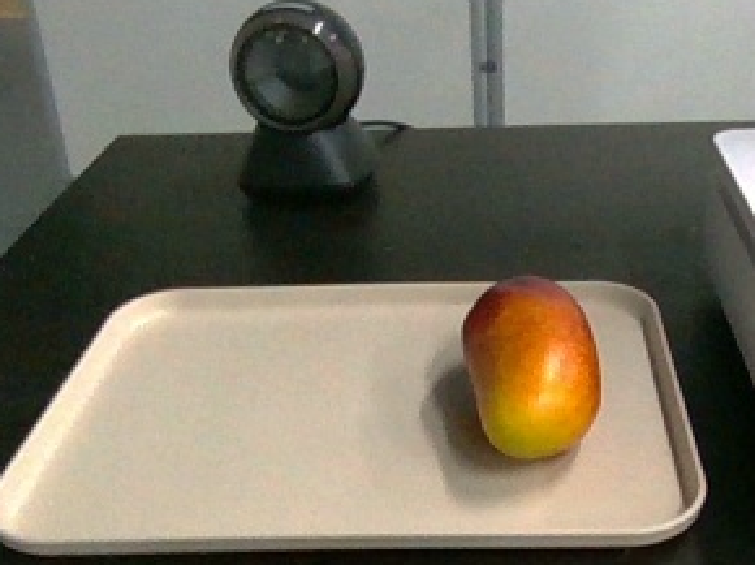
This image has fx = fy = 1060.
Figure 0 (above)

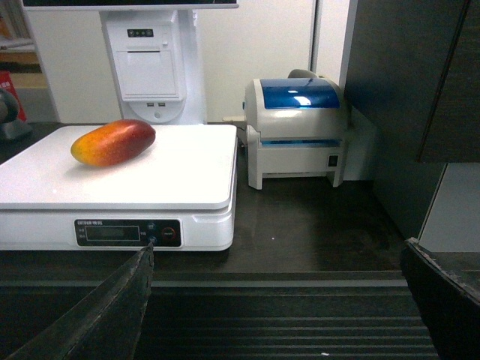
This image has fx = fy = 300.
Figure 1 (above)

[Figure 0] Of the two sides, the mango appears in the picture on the right.
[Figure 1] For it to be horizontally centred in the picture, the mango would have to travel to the right.
